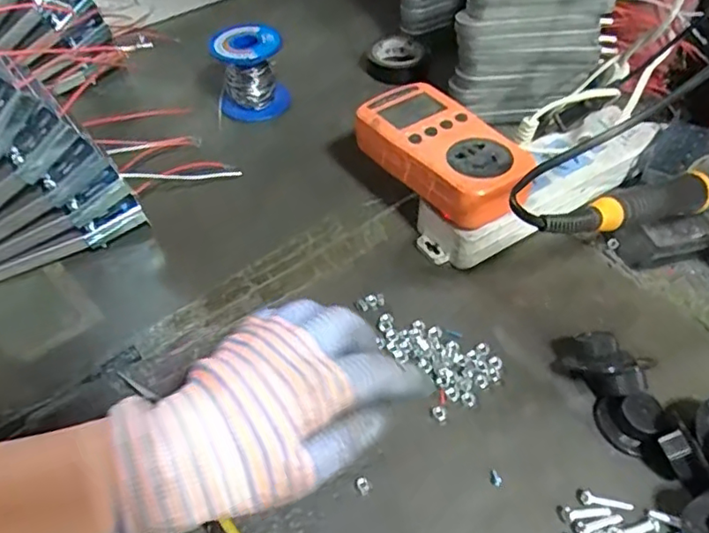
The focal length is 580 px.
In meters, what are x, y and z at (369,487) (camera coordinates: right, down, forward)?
(0.008, 0.116, 0.306)

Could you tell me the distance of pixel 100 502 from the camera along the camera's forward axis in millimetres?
234

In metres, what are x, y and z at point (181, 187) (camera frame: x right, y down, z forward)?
(-0.136, -0.062, 0.460)

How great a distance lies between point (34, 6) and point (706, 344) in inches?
23.21

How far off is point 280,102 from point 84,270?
0.780 feet

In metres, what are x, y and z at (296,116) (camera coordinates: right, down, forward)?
(-0.053, -0.138, 0.538)

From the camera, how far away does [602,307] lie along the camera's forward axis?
0.383 meters

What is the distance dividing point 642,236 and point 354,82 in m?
0.311

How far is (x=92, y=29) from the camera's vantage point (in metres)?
0.560

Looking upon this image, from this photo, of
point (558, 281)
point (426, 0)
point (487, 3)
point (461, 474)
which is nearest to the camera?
point (461, 474)

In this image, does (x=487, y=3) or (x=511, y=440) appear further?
(x=487, y=3)

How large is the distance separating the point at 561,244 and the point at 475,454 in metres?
0.176

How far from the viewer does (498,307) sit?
0.384 meters

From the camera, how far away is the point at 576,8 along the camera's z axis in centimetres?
44.7

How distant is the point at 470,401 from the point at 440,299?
0.077 m

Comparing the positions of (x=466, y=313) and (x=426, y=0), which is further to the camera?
(x=426, y=0)

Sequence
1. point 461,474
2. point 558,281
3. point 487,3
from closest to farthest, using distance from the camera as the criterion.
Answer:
point 461,474
point 558,281
point 487,3

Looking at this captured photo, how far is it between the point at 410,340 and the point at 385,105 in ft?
0.584

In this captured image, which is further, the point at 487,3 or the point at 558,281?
the point at 487,3

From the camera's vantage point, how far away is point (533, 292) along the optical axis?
1.291 feet

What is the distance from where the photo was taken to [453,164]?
374 mm

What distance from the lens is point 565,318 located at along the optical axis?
0.377m

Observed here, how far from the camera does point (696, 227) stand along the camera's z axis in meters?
0.411
